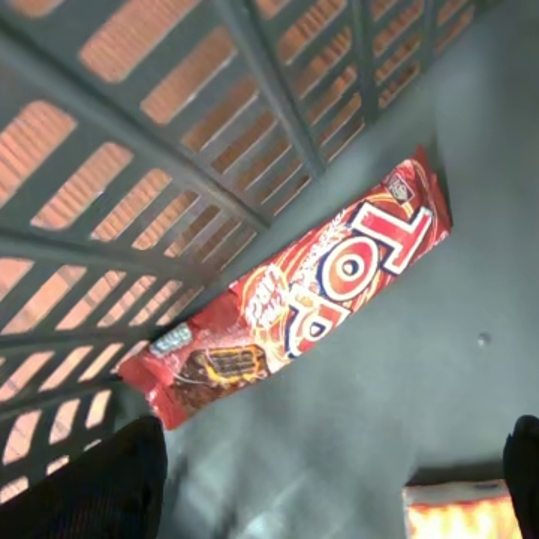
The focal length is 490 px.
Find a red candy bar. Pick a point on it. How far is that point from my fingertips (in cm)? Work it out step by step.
Where the fingertips would meet: pixel (328, 442), depth ≈ 9.5 cm
Red candy bar: pixel (292, 300), depth ≈ 23.0 cm
Ahead = object depth - fingertip depth = 23.0 - 9.5 = 13.5 cm
Right of the fingertips ≈ -1.8 cm
Down from the fingertips ≈ -2.0 cm
Straight-line distance = √(ahead² + right² + down²) = √(13.5² + (-1.8)² + (-2.0)²) = 13.8 cm
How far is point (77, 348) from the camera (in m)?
0.18
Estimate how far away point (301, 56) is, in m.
0.14
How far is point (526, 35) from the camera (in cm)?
24.6
